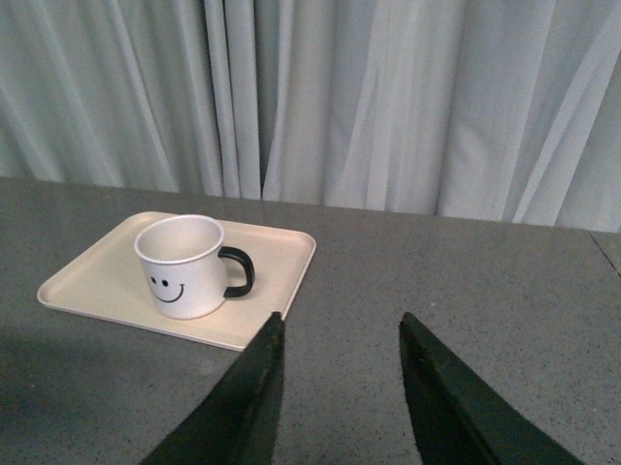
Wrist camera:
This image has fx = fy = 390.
**How much reach is still needed along the approach axis to get level with the mug (meters)?**
~0.316 m

**How far do the fingertips need to slide left or right to match up with the mug (meters)?**
left: 0.166 m

